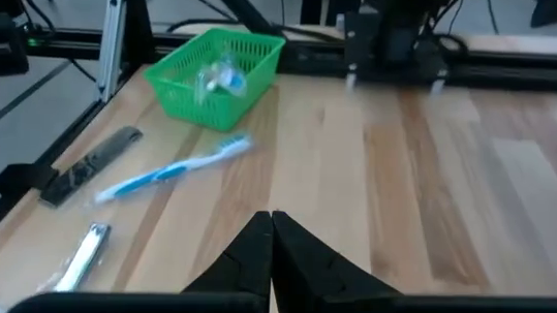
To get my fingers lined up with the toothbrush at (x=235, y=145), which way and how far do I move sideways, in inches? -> Close to 0.6 in left.
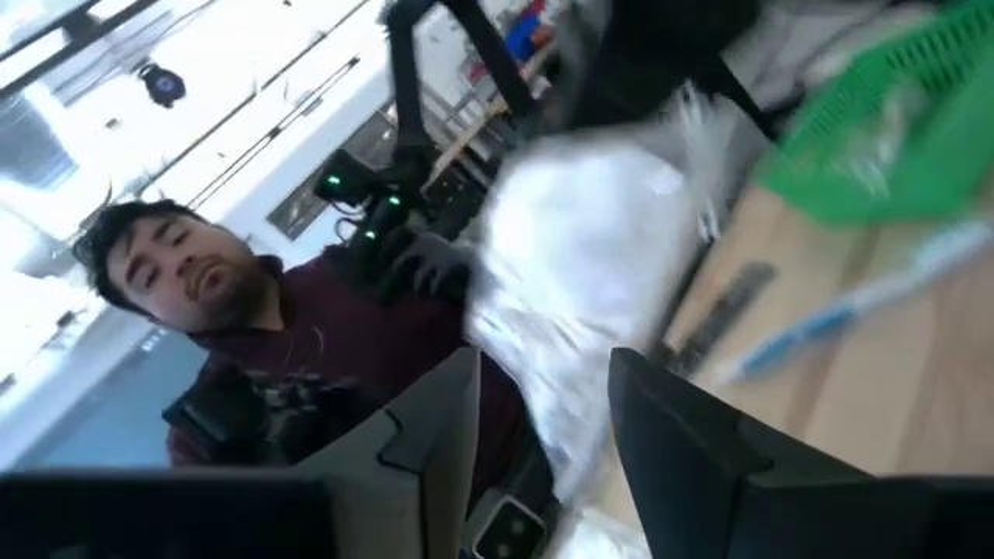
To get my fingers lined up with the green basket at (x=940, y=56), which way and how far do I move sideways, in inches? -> Close to 11.5 in right.
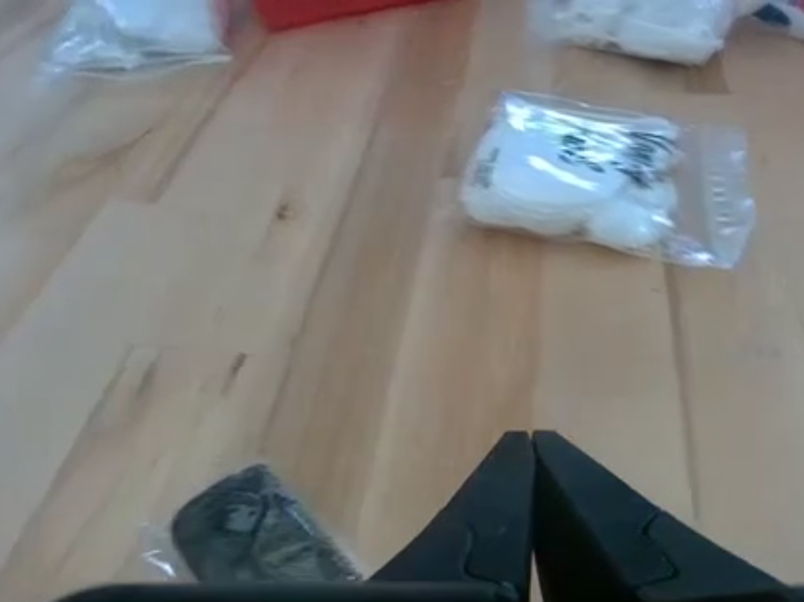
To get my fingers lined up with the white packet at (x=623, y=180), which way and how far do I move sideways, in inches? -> Close to 1.6 in right.
